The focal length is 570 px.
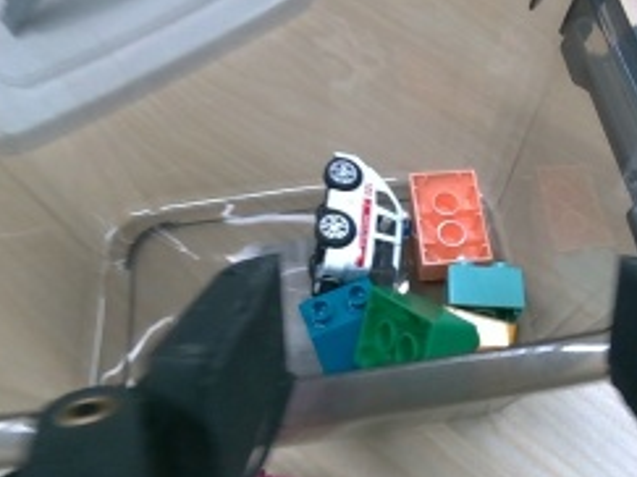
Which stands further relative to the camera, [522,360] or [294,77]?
[294,77]

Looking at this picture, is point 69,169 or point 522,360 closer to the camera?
point 522,360

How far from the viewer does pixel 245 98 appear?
0.340 meters

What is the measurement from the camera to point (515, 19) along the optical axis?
221mm

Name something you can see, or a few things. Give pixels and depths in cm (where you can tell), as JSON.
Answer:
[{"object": "blue brick", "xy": [331, 323], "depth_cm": 23.4}, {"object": "teal brick", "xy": [486, 286], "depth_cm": 23.1}, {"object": "clear bin", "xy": [633, 87]}, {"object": "orange brick", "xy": [449, 216], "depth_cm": 26.0}, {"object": "white toy car", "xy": [355, 224], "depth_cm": 24.0}, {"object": "green brick", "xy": [410, 328], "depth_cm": 21.0}]

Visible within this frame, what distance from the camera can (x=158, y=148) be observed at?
1.073 ft

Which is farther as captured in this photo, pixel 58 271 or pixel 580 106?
pixel 58 271

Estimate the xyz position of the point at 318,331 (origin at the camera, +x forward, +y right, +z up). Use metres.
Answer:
(0.234, 0.001, -0.038)

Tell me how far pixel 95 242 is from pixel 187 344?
245 mm

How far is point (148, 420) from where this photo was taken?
0.069 meters

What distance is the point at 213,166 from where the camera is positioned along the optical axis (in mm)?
318

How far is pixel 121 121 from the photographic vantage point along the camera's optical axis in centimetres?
33.8

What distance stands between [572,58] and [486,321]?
105mm

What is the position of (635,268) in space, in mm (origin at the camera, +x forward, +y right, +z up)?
(84, 50, -5)

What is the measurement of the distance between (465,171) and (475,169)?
2.9 cm

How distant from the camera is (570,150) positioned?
20.3 cm

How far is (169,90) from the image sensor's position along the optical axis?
1.139 feet

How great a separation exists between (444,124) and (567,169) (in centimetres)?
11.6
